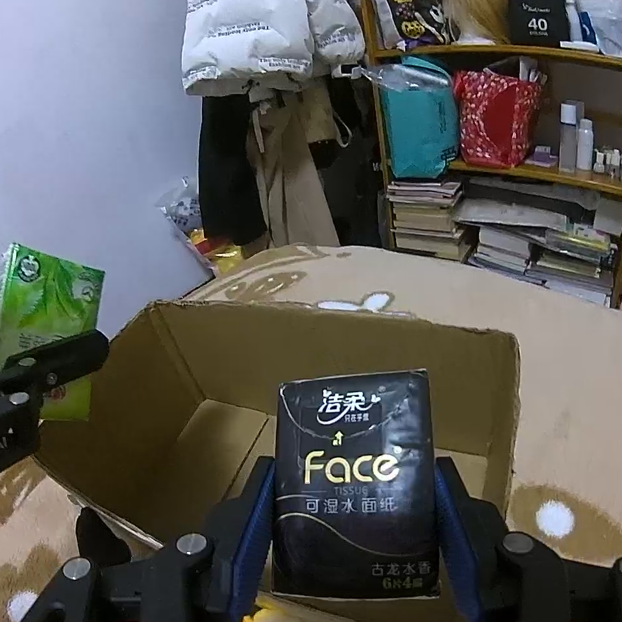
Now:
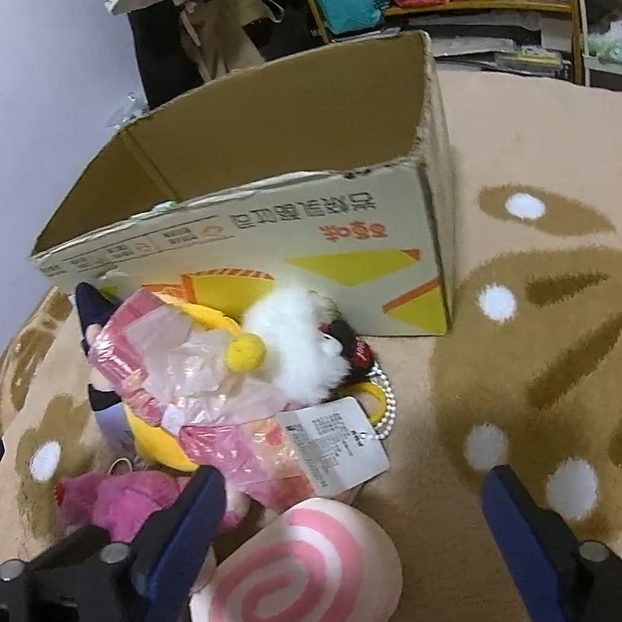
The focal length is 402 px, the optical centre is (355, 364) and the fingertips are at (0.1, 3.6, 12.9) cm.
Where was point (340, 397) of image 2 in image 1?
out of view
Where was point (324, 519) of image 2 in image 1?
out of view
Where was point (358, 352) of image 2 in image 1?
out of view
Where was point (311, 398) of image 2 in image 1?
out of view
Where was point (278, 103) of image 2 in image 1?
[330, 355]
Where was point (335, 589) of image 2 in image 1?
out of view
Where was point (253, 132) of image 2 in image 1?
[296, 370]
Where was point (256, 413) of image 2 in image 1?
out of view
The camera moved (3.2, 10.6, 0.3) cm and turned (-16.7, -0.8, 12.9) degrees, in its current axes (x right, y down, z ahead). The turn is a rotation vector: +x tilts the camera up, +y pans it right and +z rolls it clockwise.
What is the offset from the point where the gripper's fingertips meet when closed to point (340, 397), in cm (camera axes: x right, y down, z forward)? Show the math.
Same point in image 1: out of view, so can't triangulate
Estimated depth ≈ 19.4 cm
Right of the camera = (x − centre x) × depth ÷ focal length = (340 − 355) × 19.4 ÷ 402 = -0.7 cm
Down from the camera = (y − centre y) × depth ÷ focal length = (397 − 364) × 19.4 ÷ 402 = 1.6 cm
Offset = (right, down, depth) − fingertips = (-0.7, 1.6, 19.4) − (0.1, 3.6, 12.9) = (-0.8, -2.0, 6.5) cm
Would the fingertips close on that exact spot? no
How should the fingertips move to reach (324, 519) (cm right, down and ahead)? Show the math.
Same point in image 1: out of view, so can't triangulate
Estimated depth ≈ 13.0 cm
Right of the camera ≈ -1.1 cm
Down from the camera ≈ 5.3 cm
Offset = (right, down, depth) − fingertips = (-1.1, 5.3, 13.0) − (0.1, 3.6, 12.9) = (-1.2, 1.7, 0.1) cm
Would the fingertips close on that exact spot? maybe
